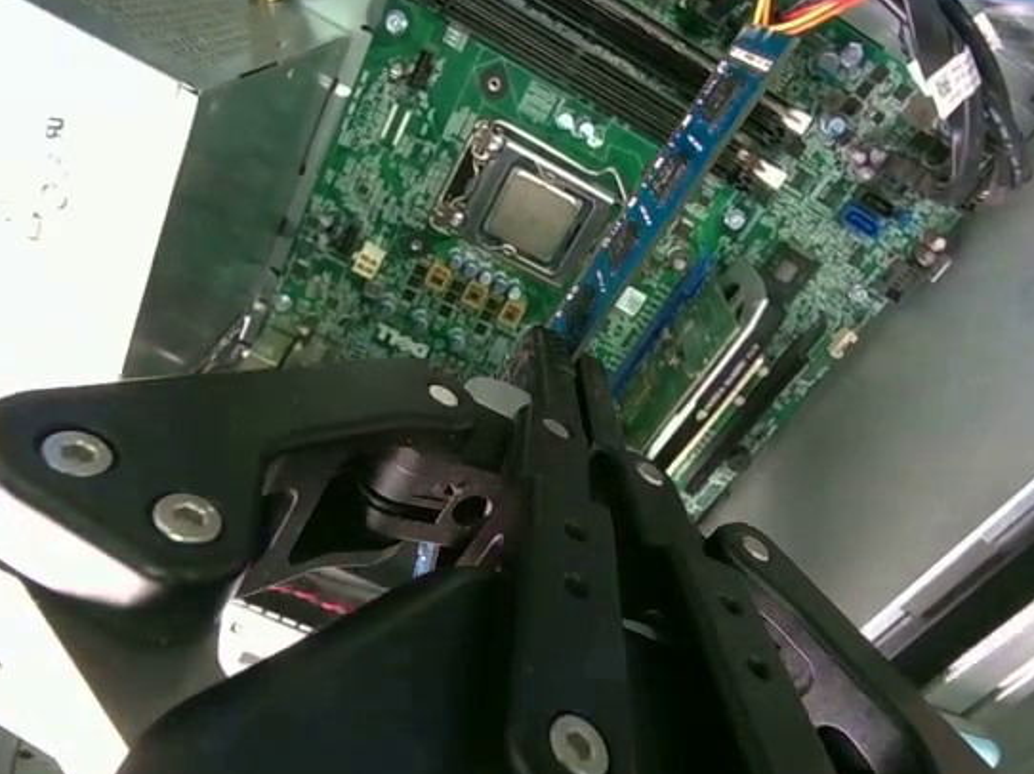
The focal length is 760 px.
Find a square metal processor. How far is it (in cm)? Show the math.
Pixel: (535, 214)
Edges: (498, 198), (571, 235)
Apparent size = √((571 − 498)² + (235 − 198)²) = 82 px
Actual size ≈ 3.5 cm
Distance from the camera = focal length × actual size / apparent size = 760 × 3.5 / 82 = 32.4 cm
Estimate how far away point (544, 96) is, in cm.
29.9
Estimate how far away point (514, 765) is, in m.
0.061
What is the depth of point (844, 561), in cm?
29.2
